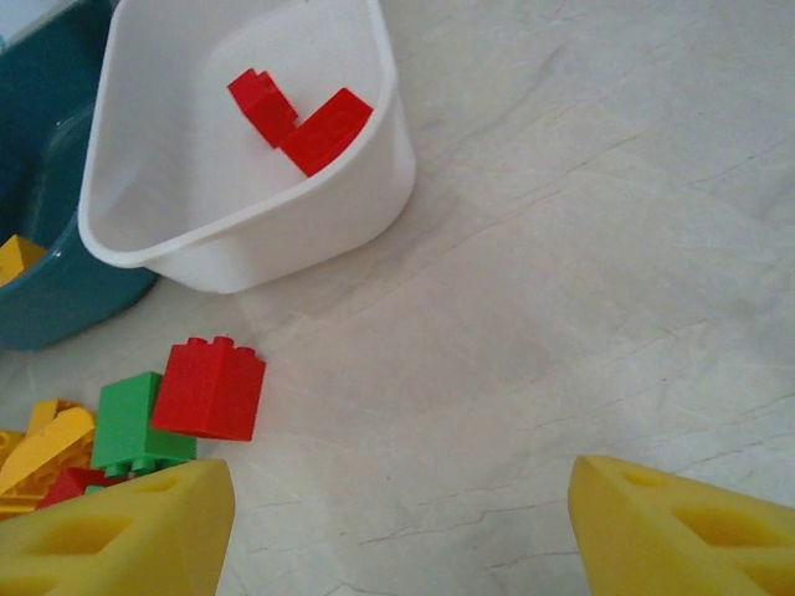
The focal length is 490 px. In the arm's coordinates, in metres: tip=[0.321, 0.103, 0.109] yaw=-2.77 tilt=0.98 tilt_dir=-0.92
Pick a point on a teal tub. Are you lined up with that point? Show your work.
Teal tub: pixel (56, 279)
Spot straight below the gripper: (502, 510)
Gap right in the picture ≈ -0.201 m
Gap up in the picture ≈ 0.109 m
Picture right, in the arm's axes = (cos(yaw), sin(yaw)) = (cos(-2.77), sin(-2.77)) = (-0.932, -0.363)
Picture up, in the arm's axes = (-sin(yaw), cos(yaw)) = (0.363, -0.932)
Move = gap right × picture right + gap up × picture up = -0.201 × (-0.932, -0.363) + 0.109 × (0.363, -0.932) = (0.227, -0.029) m
Target = tip + move = (0.321, 0.103) + (0.227, -0.029) = (0.548, 0.074) m
Distance to move = √(0.227² + (-0.029)²) = 0.229 m
Lined up (within 0.02 m)? 0.229 ≥ 0.02, so no
